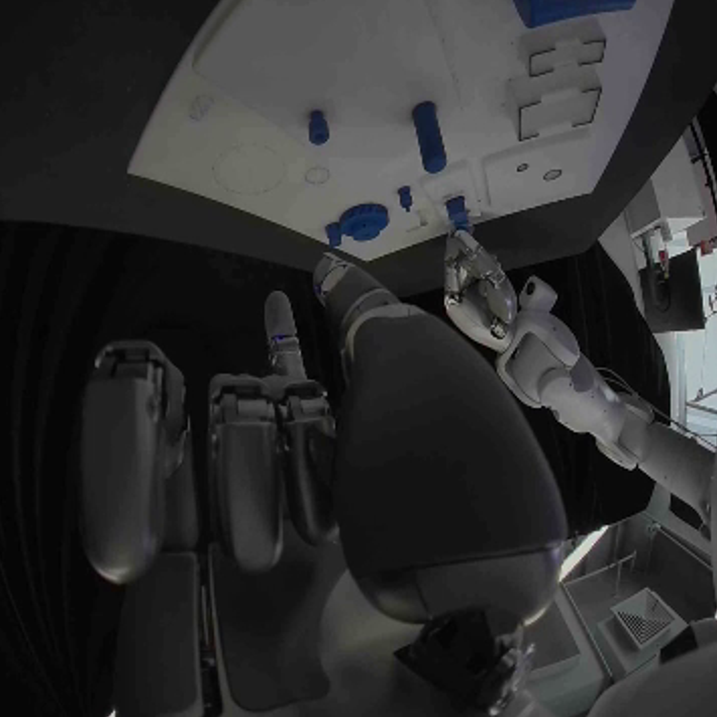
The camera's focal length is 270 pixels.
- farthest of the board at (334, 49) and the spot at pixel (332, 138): the spot at pixel (332, 138)
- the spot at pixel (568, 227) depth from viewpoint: 413 mm
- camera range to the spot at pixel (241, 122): 148 mm
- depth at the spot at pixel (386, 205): 300 mm
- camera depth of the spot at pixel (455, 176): 245 mm
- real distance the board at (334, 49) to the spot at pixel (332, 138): 64 mm
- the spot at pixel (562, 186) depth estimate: 263 mm
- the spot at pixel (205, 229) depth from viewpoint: 272 mm
